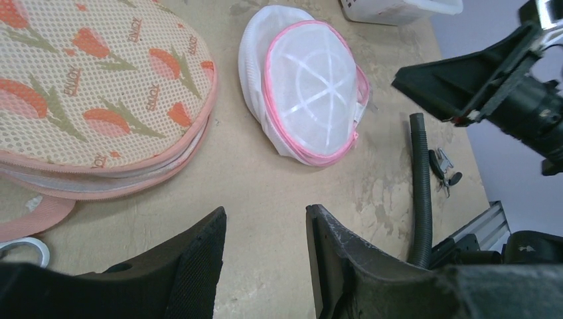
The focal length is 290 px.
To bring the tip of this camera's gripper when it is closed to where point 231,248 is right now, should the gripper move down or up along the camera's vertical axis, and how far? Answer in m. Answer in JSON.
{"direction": "down", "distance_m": 0.056}

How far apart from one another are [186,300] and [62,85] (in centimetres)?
18.4

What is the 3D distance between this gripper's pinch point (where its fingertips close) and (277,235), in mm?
159

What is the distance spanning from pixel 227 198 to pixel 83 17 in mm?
180

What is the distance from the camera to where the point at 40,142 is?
0.541 ft

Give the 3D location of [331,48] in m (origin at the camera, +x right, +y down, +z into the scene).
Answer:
(0.055, -0.135, 0.338)

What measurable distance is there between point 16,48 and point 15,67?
1.3 cm

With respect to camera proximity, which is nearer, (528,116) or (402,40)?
(528,116)

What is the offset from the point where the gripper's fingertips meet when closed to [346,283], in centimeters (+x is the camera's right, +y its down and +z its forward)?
(2.3, 0.6, -7.6)

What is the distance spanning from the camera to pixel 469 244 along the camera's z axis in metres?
0.519

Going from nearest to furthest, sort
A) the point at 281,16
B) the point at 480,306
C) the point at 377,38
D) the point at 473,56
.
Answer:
the point at 480,306 < the point at 473,56 < the point at 281,16 < the point at 377,38

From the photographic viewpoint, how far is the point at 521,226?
647 mm

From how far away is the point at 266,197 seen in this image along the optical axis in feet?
0.990

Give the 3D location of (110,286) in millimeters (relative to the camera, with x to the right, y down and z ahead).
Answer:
(-29, 21, 47)

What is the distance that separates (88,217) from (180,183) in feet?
0.234

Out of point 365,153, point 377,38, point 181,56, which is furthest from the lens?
point 377,38

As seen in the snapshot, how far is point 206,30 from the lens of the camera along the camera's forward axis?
11.98 inches

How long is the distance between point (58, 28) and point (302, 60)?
0.692 feet

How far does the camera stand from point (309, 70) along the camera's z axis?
1.027 feet

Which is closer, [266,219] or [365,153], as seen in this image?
[266,219]

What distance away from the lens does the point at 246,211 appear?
0.933 feet

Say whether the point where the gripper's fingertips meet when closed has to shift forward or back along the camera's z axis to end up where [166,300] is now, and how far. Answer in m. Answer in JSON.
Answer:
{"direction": "back", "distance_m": 0.079}

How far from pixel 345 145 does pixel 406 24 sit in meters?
0.392

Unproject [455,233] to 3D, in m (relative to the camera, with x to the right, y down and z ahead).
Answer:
(0.314, 0.132, 0.522)

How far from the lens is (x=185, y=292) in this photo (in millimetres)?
81

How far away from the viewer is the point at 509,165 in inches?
25.06
